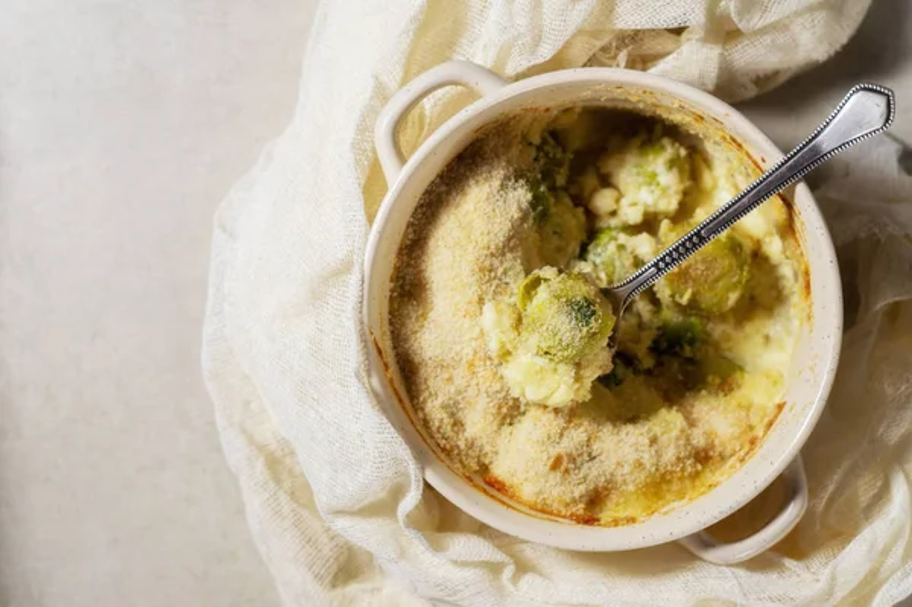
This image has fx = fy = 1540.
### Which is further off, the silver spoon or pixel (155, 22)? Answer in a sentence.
Of the silver spoon and pixel (155, 22), the one farther from the camera is pixel (155, 22).

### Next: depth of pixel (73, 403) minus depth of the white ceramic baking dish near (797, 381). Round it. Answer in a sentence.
Measured from the camera, pixel (73, 403) sits behind the white ceramic baking dish near (797, 381) by 15 centimeters.

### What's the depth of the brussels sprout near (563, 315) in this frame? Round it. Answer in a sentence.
The depth of the brussels sprout near (563, 315) is 54 centimeters.

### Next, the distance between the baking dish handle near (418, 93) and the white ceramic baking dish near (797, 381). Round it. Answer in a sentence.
The segment joining the baking dish handle near (418, 93) and the white ceramic baking dish near (797, 381) has a length of 17 centimeters.

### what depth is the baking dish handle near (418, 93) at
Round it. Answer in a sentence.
The picture puts the baking dish handle near (418, 93) at a depth of 55 centimeters.

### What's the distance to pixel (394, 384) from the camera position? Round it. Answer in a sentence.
In this image, the depth of pixel (394, 384) is roughly 56 centimeters.

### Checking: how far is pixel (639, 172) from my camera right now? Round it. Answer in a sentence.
The range from the camera to pixel (639, 172) is 57 centimeters.

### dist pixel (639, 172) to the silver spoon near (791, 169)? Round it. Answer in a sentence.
The estimated distance from the silver spoon near (791, 169) to pixel (639, 172) is 6 centimeters.

